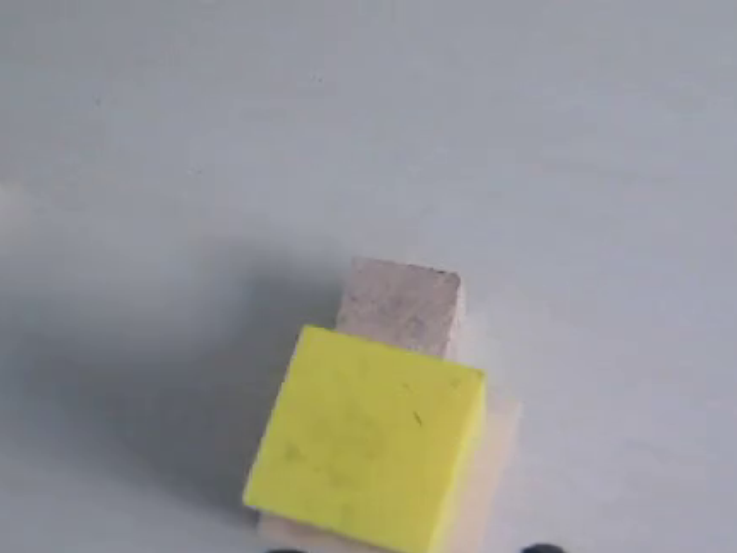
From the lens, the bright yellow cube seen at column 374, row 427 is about 26 cm away.
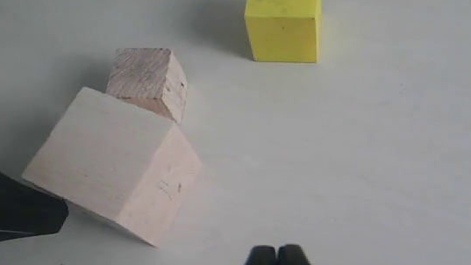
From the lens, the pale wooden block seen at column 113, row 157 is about 30 cm away.
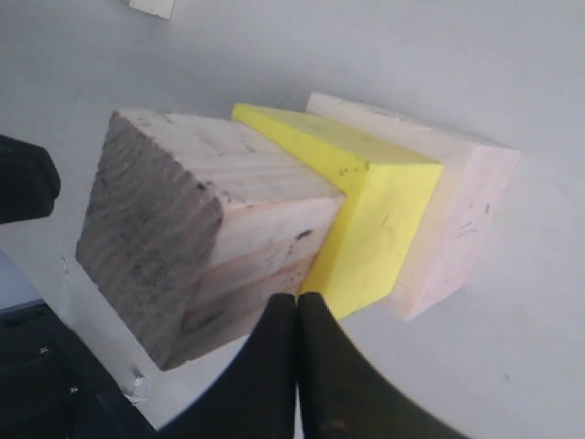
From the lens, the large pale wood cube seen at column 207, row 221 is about 10 cm away.
